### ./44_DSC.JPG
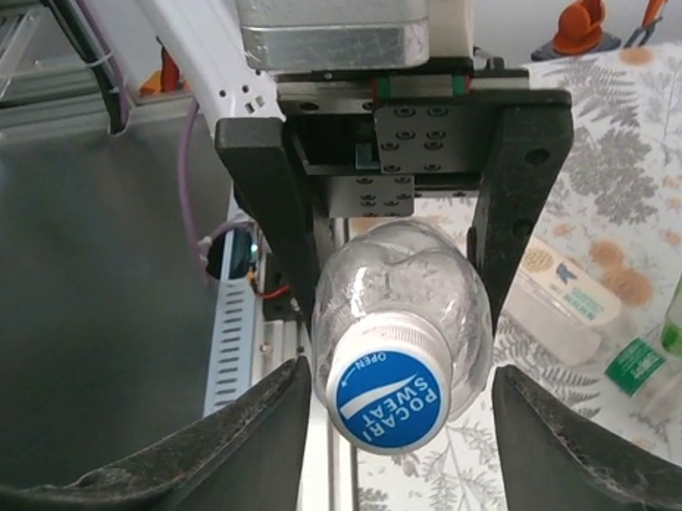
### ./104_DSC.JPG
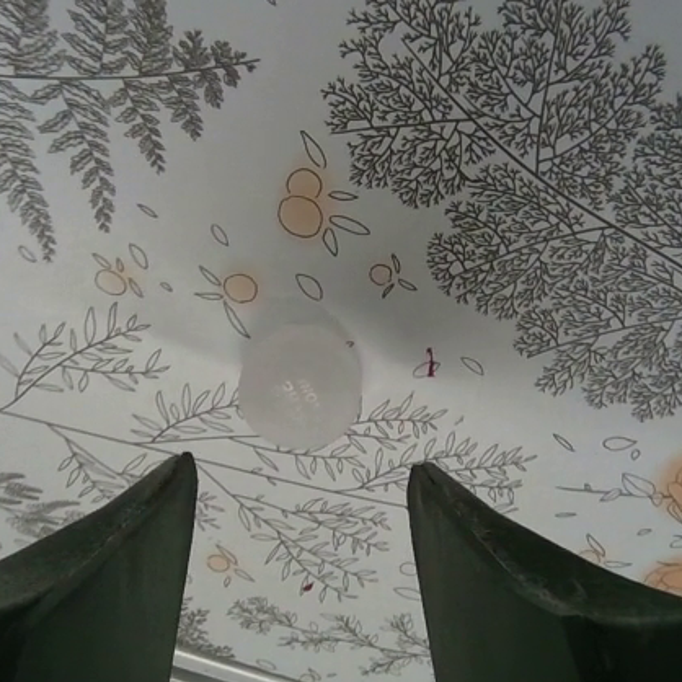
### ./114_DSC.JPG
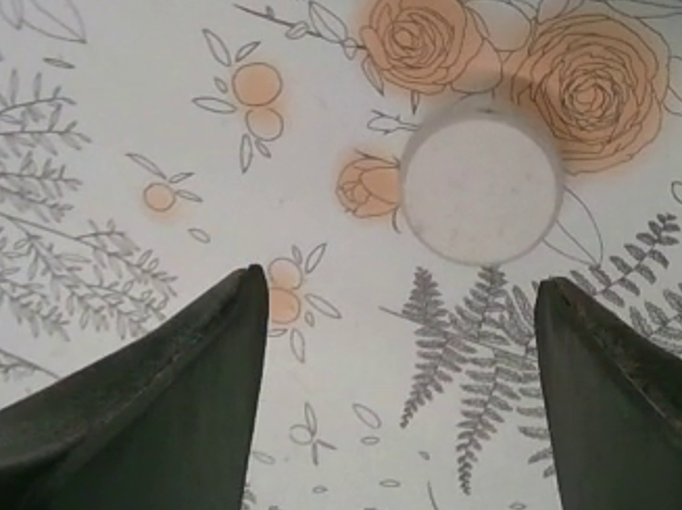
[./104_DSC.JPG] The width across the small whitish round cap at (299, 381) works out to 3.3 cm.
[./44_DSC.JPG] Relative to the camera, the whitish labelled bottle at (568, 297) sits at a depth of 45.6 cm.
